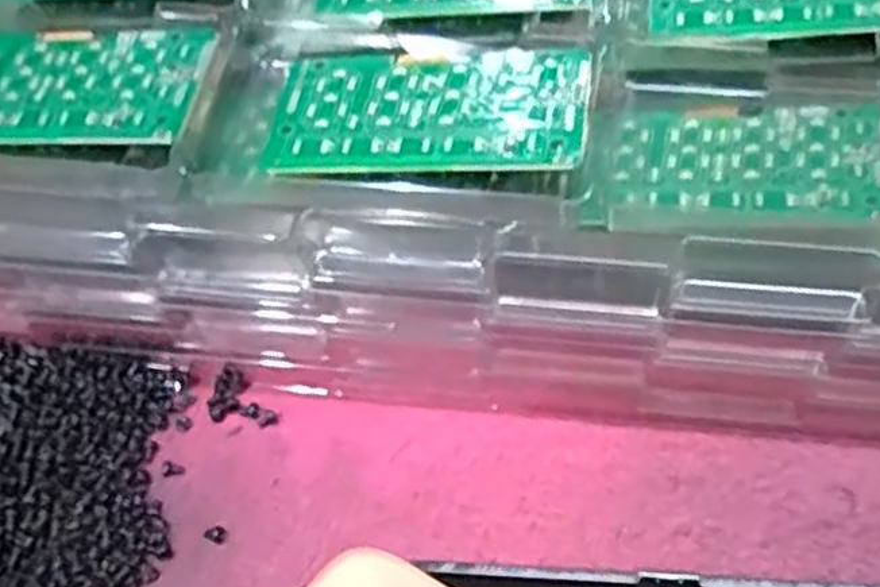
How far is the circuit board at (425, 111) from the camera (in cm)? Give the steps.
Edge pixels: (274, 115), (587, 109)
Actual size ≈ 9.4 cm
Size in the image = √((587 - 274)² + (115 - 109)²) = 313 px
Focal length ≈ 930 px
Depth = focal length × actual size / size in the image = 930 × 9.4 / 313 = 27.9 cm
